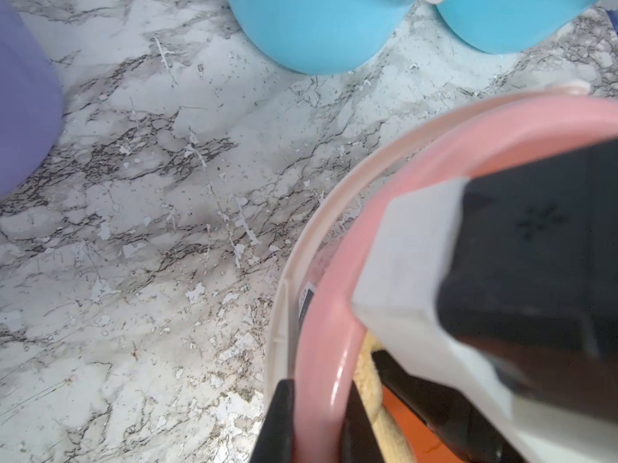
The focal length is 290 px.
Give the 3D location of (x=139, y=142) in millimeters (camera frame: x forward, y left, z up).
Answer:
(243, 141, 70)

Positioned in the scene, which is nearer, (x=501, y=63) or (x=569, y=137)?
(x=569, y=137)

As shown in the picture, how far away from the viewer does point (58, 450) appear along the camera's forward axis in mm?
205

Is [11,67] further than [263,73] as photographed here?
No

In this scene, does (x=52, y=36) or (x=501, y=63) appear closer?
(x=52, y=36)

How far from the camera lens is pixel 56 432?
0.677 feet

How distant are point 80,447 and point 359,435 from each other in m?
0.24

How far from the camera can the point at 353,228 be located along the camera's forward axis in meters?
0.08

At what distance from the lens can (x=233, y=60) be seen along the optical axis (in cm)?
27.0

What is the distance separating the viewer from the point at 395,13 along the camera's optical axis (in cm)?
21.6

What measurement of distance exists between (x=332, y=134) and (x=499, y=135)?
212mm

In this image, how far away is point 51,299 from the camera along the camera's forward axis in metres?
0.21

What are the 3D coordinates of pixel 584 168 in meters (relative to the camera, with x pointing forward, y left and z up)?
(0.044, -0.041, 0.009)

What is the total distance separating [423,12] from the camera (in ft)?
1.08

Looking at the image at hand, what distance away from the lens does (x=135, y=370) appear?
0.22 metres

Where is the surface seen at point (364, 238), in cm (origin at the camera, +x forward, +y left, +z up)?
(7.8, -1.5, -0.2)

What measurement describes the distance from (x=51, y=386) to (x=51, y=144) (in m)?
0.16

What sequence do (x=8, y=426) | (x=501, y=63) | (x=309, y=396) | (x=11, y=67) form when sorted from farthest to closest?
(x=501, y=63), (x=8, y=426), (x=11, y=67), (x=309, y=396)

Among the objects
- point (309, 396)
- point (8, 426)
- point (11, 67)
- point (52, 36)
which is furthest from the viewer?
point (52, 36)

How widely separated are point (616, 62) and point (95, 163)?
63.3 cm

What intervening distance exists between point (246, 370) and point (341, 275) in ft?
0.65

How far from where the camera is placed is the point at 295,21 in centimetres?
21.3

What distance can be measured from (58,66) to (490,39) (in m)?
0.41
